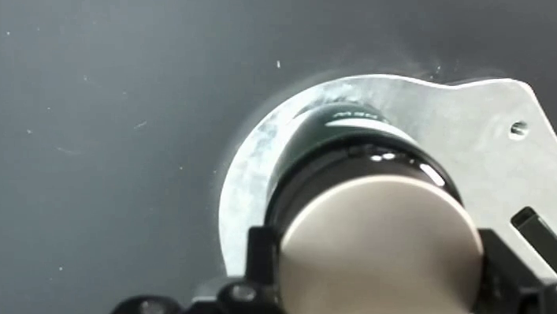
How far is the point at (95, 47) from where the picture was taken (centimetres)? 28.6 centimetres
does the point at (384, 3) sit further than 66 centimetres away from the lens no
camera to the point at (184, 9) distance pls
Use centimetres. 28.0 centimetres
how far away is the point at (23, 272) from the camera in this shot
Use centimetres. 31.2 centimetres
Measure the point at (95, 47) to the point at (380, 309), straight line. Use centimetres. 20.0 centimetres
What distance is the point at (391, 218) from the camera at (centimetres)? 14.9 centimetres
